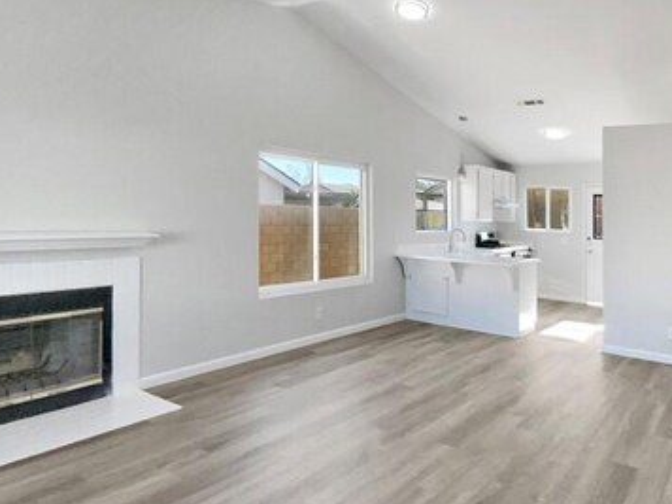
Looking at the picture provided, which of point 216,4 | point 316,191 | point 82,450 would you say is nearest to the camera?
point 82,450

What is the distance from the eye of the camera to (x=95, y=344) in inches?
148

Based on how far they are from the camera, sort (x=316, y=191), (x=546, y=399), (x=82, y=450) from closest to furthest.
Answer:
(x=82, y=450) < (x=546, y=399) < (x=316, y=191)

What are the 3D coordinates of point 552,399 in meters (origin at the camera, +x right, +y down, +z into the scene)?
(1.59, 1.08, 3.58)

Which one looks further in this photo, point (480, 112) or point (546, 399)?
point (480, 112)

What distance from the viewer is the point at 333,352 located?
4.97m

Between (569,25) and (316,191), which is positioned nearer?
(569,25)

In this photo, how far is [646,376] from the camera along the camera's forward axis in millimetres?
4068

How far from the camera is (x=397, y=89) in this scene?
6.23m

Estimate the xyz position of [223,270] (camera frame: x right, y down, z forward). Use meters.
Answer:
(-0.97, 0.18, 4.47)

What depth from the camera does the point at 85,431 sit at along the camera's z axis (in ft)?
10.3

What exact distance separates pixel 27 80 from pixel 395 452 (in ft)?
10.6

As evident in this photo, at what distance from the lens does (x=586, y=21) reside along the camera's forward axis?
13.1ft

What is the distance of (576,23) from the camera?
13.2ft

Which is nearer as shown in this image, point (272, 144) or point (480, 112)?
point (272, 144)

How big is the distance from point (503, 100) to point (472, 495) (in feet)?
15.5

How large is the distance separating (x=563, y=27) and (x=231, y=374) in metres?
3.97

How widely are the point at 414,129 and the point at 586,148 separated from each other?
258 cm

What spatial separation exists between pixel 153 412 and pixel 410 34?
3.94 m

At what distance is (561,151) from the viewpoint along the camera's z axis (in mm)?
7392

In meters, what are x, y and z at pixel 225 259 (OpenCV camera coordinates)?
(-0.95, 0.08, 4.48)

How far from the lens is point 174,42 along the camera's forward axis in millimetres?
4078

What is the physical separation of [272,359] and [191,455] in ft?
6.30
